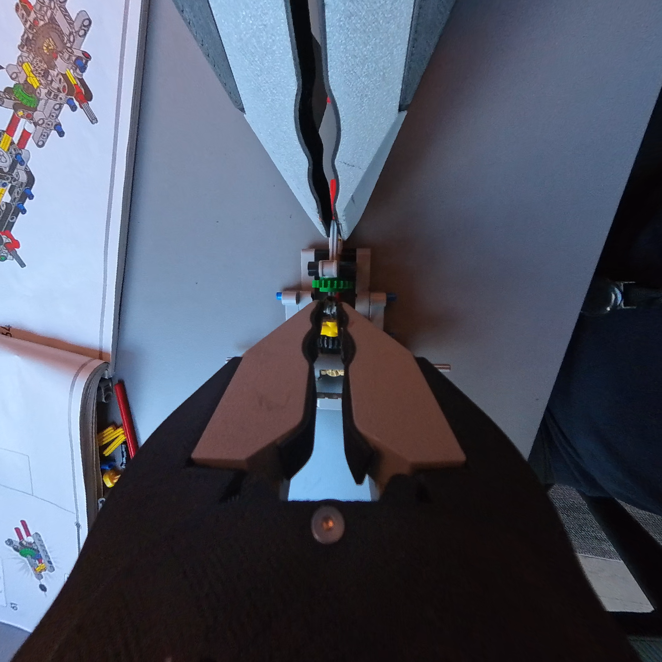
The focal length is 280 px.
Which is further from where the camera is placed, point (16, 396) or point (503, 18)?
point (16, 396)

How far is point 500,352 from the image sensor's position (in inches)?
6.97

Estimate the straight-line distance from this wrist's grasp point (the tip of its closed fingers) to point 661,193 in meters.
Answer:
0.25

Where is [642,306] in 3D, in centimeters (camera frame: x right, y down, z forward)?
(20.7, -1.6, 18.4)

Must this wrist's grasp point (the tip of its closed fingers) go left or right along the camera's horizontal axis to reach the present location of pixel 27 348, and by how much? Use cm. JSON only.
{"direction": "left", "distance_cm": 19.2}

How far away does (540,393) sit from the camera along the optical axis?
0.594ft

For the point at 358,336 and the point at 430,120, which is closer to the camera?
the point at 358,336

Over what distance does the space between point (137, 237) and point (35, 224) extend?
0.196 ft

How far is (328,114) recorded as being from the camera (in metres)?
0.15

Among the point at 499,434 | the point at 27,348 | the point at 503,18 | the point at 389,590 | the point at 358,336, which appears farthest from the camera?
the point at 27,348

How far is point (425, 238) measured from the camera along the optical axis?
16.5 cm

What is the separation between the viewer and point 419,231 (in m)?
0.16

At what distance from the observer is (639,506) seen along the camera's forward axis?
0.26 metres

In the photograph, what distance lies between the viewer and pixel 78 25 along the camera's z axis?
147 millimetres

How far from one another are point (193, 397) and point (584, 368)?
0.934 ft

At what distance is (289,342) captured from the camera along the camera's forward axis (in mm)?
102

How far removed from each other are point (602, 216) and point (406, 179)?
11.4 centimetres

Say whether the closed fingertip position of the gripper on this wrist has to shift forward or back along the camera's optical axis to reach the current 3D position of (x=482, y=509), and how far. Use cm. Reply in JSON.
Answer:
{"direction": "back", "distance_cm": 9.7}

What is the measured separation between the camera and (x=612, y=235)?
0.21 metres

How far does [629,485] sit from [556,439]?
0.216 feet

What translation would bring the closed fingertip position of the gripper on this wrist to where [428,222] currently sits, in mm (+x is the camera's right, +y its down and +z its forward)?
(57, -49, 11)

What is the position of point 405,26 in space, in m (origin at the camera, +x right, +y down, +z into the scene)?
(0.021, -0.085, 0.078)

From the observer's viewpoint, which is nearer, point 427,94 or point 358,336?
point 358,336

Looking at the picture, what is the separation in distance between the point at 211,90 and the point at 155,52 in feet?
0.11

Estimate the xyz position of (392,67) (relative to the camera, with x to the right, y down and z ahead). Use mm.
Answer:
(19, -81, 85)

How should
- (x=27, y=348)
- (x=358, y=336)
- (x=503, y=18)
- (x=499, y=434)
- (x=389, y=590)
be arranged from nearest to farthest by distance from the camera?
(x=389, y=590), (x=499, y=434), (x=358, y=336), (x=503, y=18), (x=27, y=348)

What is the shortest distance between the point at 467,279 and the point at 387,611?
165 mm
